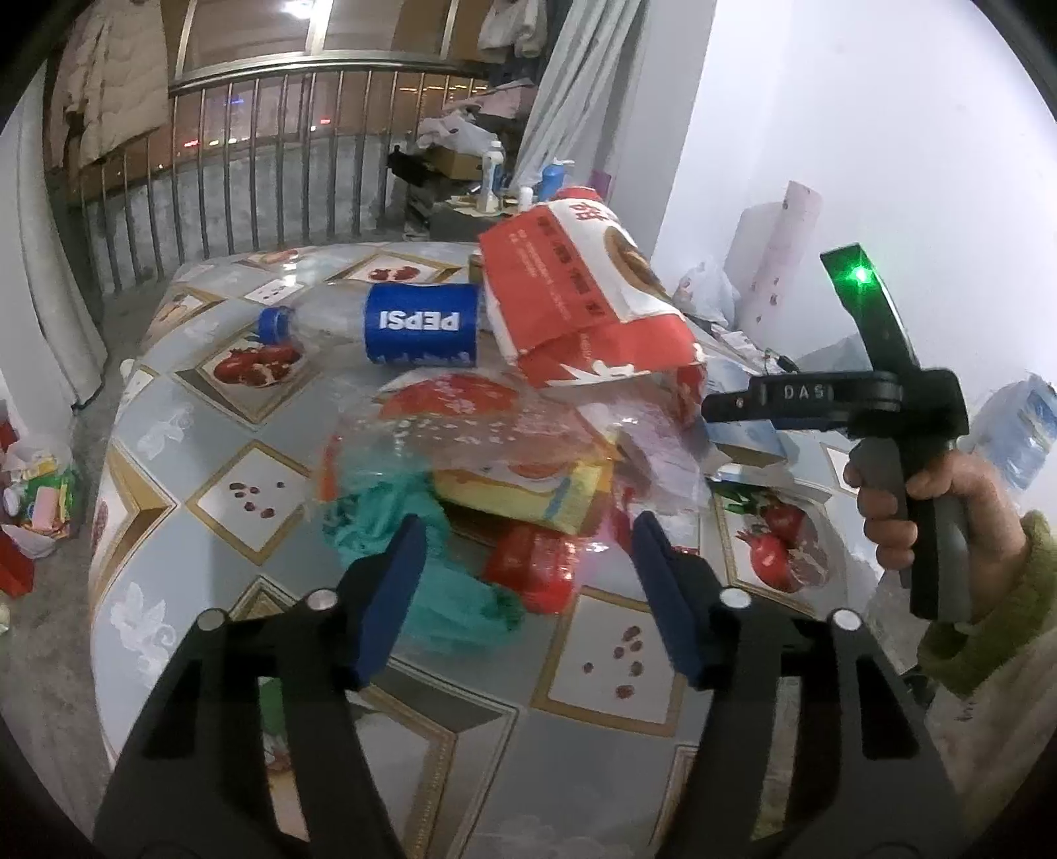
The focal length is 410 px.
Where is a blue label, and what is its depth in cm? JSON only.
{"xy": [420, 326], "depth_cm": 26.1}
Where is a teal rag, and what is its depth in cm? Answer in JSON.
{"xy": [453, 612], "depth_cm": 12.4}
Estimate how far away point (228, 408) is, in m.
0.234
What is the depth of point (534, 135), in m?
1.233
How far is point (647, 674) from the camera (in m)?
0.158
